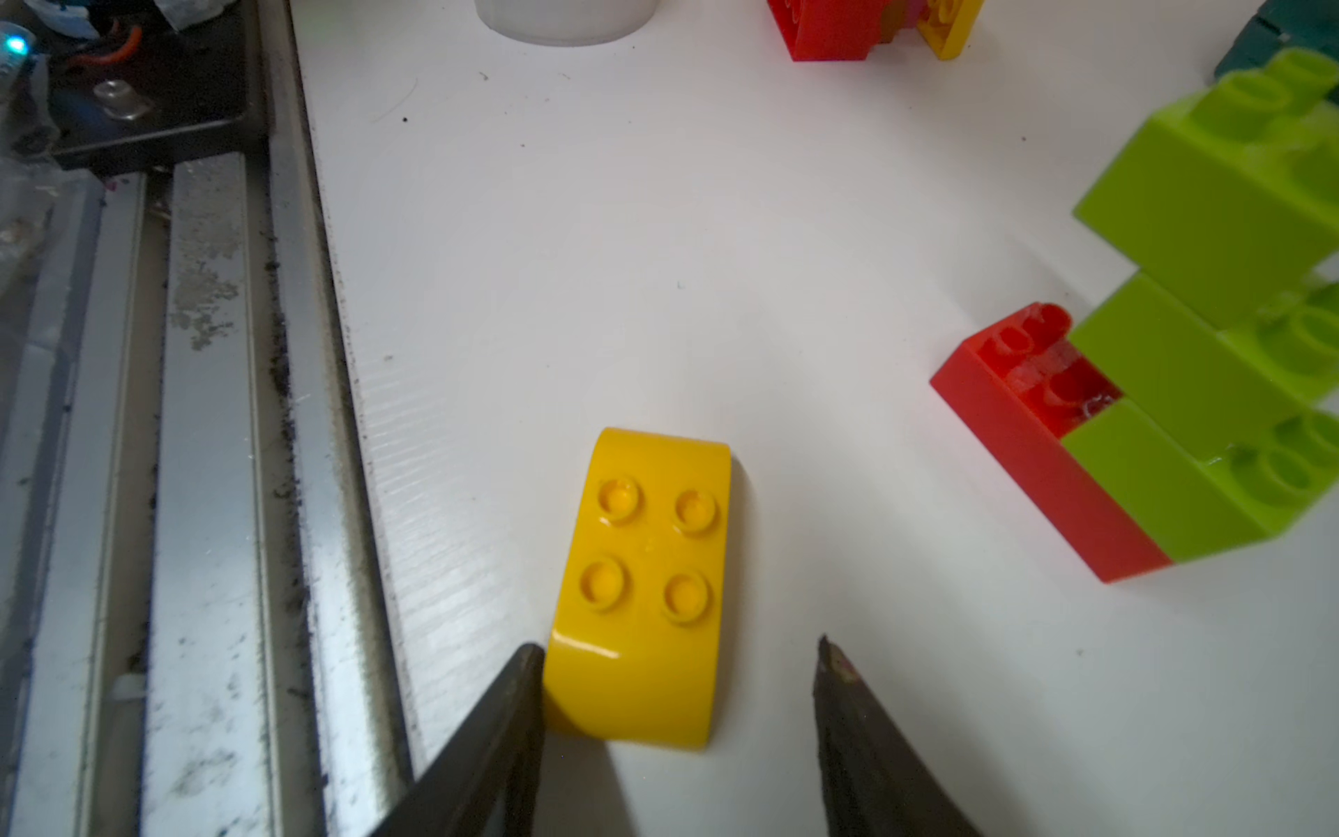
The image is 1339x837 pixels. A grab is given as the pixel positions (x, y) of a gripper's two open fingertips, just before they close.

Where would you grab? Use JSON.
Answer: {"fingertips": [[527, 564], [764, 596]]}

